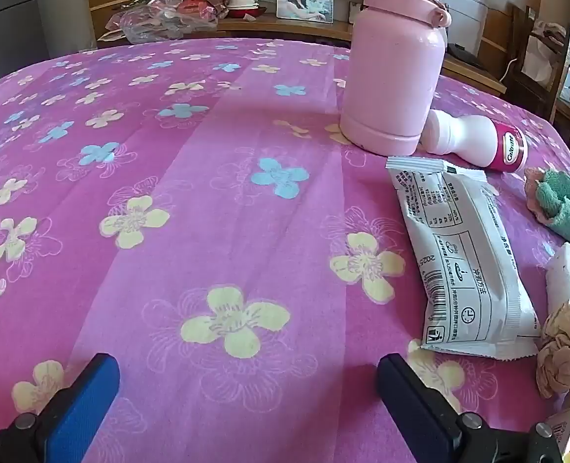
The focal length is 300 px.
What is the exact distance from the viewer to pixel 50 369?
0.298 ft

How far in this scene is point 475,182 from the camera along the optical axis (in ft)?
0.555

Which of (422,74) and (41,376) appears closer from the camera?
(41,376)

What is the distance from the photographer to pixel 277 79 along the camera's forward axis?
0.331 m

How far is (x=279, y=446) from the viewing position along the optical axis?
0.285 ft

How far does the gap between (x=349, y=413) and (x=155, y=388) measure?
7.5 centimetres

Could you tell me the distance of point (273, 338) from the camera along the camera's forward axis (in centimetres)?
11.6

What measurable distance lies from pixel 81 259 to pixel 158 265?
0.152ft

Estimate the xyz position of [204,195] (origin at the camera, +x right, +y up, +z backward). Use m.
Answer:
(-0.046, 0.021, -0.172)

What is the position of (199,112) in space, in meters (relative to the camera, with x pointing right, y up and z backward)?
(-0.073, 0.110, -0.253)

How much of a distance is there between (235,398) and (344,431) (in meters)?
0.043

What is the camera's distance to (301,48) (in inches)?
18.80

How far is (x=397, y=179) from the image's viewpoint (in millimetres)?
179

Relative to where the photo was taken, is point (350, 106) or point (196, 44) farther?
point (196, 44)

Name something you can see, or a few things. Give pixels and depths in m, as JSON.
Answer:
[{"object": "pink flask", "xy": [394, 55], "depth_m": 0.165}, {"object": "small white-and-pink bottle", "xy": [478, 139], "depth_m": 0.214}, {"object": "white printed packet", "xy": [463, 262], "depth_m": 0.132}, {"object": "pink flowered tablecloth", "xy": [197, 169], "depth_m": 0.190}]

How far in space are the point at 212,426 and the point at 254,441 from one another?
1.6cm

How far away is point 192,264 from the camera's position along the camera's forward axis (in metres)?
0.137

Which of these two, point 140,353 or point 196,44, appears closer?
point 140,353
